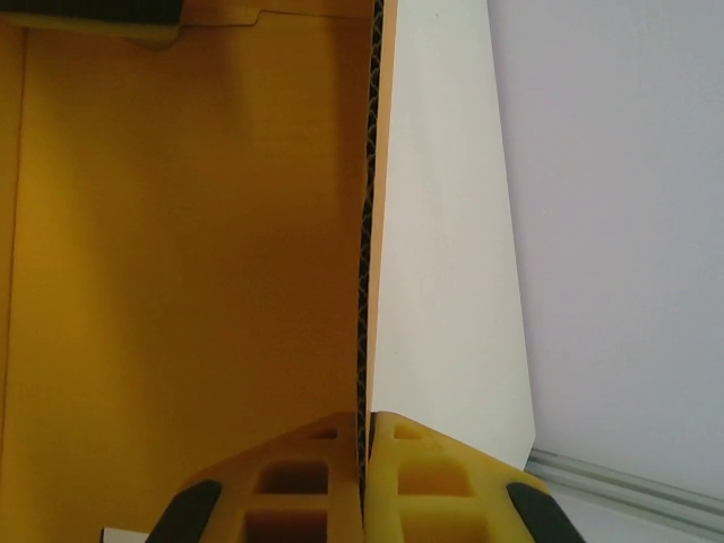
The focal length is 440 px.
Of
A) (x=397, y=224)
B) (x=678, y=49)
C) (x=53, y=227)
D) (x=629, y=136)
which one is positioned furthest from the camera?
(x=629, y=136)

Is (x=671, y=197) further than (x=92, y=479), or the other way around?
(x=671, y=197)

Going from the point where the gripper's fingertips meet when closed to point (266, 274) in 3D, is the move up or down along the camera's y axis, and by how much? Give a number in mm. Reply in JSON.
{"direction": "up", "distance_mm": 35}

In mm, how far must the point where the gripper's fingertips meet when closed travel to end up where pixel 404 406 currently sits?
218

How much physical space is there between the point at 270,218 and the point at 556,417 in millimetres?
585

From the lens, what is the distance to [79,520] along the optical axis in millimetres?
117

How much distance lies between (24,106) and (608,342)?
0.536 meters

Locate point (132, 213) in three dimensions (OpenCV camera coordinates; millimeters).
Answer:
(-60, -15, 115)

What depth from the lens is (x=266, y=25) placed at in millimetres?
111

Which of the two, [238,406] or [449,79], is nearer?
[238,406]

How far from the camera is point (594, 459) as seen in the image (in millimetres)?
585

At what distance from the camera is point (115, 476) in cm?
11.7

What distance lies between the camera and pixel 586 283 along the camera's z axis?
47.2 centimetres

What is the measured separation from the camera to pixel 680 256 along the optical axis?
40.4 cm

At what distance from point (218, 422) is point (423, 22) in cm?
29.1

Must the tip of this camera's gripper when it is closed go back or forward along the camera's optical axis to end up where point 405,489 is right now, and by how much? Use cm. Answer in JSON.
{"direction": "back", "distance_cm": 2.0}

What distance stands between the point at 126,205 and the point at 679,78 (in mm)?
407

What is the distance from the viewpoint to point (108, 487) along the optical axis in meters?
0.117

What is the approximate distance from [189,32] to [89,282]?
0.069 meters

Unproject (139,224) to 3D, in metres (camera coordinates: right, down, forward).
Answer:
(-0.059, -0.012, 0.115)

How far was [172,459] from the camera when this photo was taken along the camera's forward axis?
118mm

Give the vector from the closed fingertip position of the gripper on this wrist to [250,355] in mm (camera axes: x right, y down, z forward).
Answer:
(-31, -13, 23)

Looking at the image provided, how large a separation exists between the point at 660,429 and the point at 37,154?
2.033 ft

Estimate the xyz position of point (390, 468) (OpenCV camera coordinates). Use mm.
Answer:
(4, 31, 68)

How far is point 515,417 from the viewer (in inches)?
20.42

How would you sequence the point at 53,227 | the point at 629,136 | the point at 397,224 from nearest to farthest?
1. the point at 53,227
2. the point at 397,224
3. the point at 629,136

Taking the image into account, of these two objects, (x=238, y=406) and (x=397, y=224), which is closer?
(x=238, y=406)
